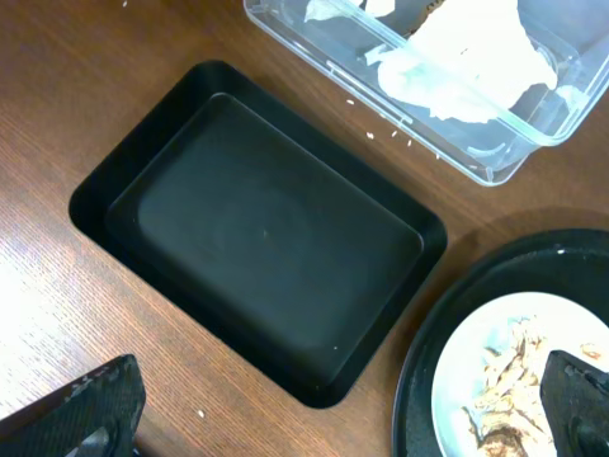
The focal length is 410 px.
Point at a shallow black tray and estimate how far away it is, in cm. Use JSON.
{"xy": [284, 245], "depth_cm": 37.4}
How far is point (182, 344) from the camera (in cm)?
34.9
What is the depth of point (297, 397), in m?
0.326
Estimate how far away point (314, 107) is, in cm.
40.7
